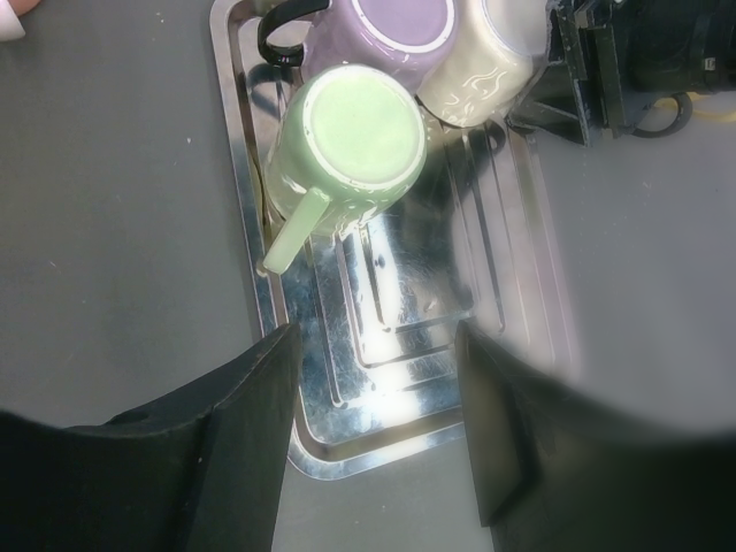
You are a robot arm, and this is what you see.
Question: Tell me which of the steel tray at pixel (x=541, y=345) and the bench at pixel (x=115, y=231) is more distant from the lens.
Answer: the steel tray

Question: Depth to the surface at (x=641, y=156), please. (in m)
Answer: 0.46 m

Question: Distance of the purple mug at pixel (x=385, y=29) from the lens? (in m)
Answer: 0.26 m

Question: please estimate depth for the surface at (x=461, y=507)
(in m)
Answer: 0.34 m

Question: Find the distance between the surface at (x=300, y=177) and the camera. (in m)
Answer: 0.24 m

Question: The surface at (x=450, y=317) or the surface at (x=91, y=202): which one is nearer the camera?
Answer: the surface at (x=91, y=202)

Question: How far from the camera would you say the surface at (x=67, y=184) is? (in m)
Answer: 0.27 m

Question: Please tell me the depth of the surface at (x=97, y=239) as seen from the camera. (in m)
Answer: 0.27 m

